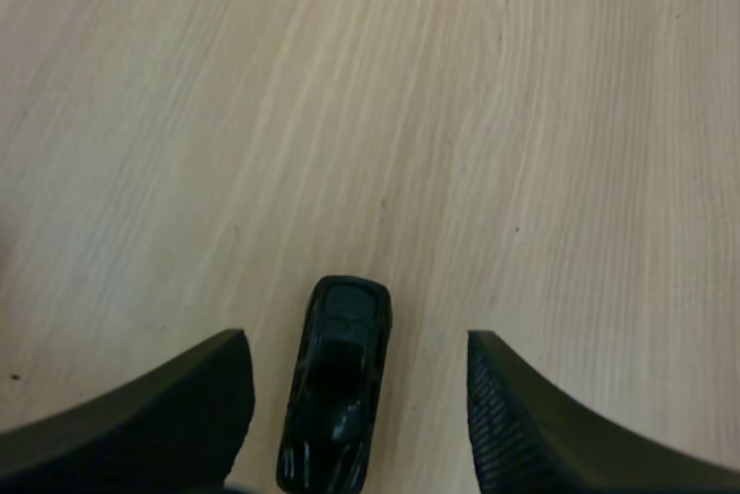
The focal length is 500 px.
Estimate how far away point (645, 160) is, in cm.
21.3
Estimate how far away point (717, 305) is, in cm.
19.9
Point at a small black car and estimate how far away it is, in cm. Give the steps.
Location: (339, 368)
Opposite edges: (293, 381), (378, 396)
Apparent span = √((378 - 293)² + (396 - 381)²) = 86 px
Real span ≈ 2.7 cm
Distance from the camera = focal length · real span / apparent span = 500 · 2.7 / 86 = 15.7 cm
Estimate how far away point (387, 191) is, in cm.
19.3
